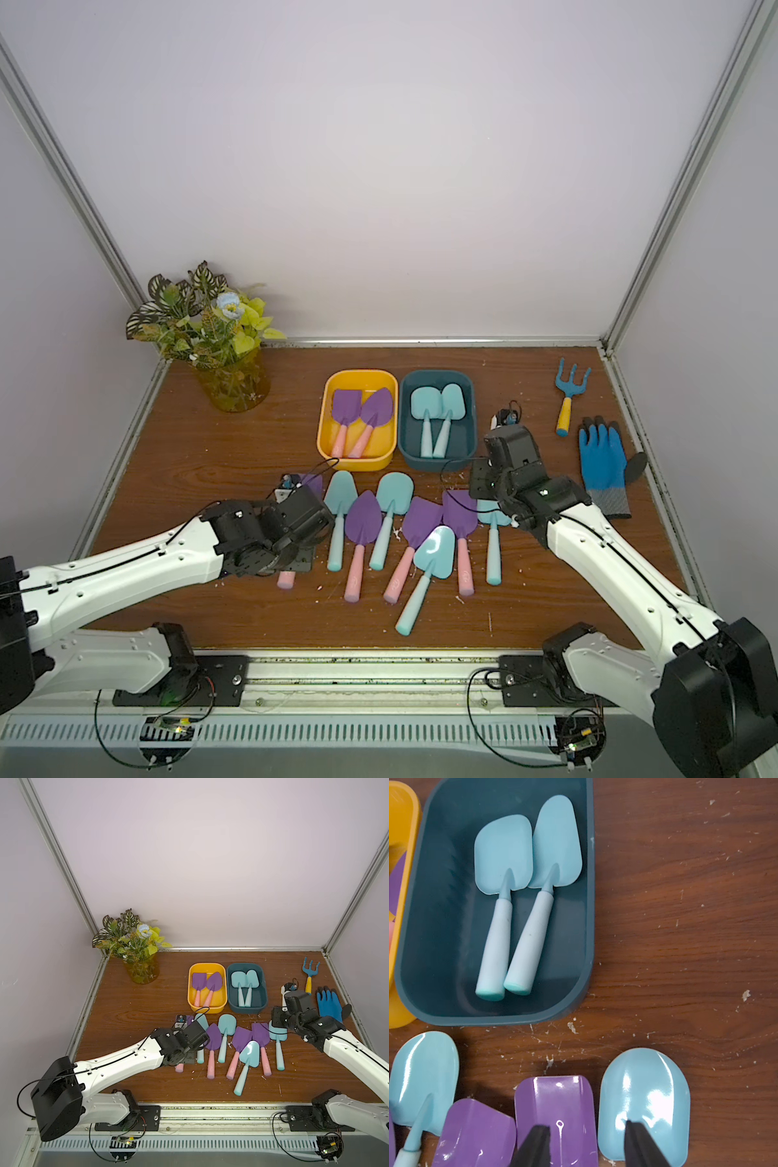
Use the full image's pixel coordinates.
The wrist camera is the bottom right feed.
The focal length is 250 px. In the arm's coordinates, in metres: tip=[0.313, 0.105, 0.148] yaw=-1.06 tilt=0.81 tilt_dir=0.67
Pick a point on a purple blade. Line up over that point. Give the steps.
Purple blade: at (558, 1112)
Spot straight below the gripper: (605, 1113)
Error right in the image ≈ -0.039 m
Error up in the image ≈ 0.000 m
Image right, in the arm's axes = (cos(yaw), sin(yaw)) = (cos(-1.06), sin(-1.06)) = (0.489, -0.872)
Image up, in the arm's axes = (-sin(yaw), cos(yaw)) = (0.872, 0.489)
Move = error right × image right + error up × image up = -0.039 × (0.489, -0.872) + 0.000 × (0.872, 0.489) = (-0.019, 0.034) m
Target = tip + move = (0.313, 0.105) + (-0.019, 0.034) = (0.294, 0.139) m
Length of the move = √((-0.019)² + 0.034²) = 0.039 m
Lined up already (within 0.02 m)? 0.039 ≥ 0.02, so no
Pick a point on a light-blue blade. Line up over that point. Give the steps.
Light-blue blade: at (646, 1097)
Spot straight below the gripper: (605, 1113)
Error right in the image ≈ 0.034 m
Error up in the image ≈ 0.012 m
Image right, in the arm's axes = (cos(yaw), sin(yaw)) = (cos(-1.06), sin(-1.06)) = (0.489, -0.872)
Image up, in the arm's axes = (-sin(yaw), cos(yaw)) = (0.872, 0.489)
Move = error right × image right + error up × image up = 0.034 × (0.489, -0.872) + 0.012 × (0.872, 0.489) = (0.027, -0.024) m
Target = tip + move = (0.313, 0.105) + (0.027, -0.024) = (0.340, 0.081) m
Length of the move = √(0.027² + (-0.024)²) = 0.036 m
Lined up already (within 0.02 m)? 0.036 ≥ 0.02, so no
